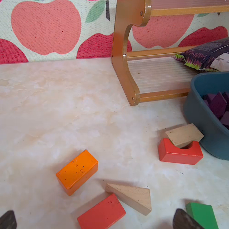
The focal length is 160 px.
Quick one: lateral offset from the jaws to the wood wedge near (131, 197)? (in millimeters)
Right 52 mm
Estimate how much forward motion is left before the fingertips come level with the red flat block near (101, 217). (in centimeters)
7 cm
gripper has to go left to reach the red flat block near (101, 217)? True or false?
False
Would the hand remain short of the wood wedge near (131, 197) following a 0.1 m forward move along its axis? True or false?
False
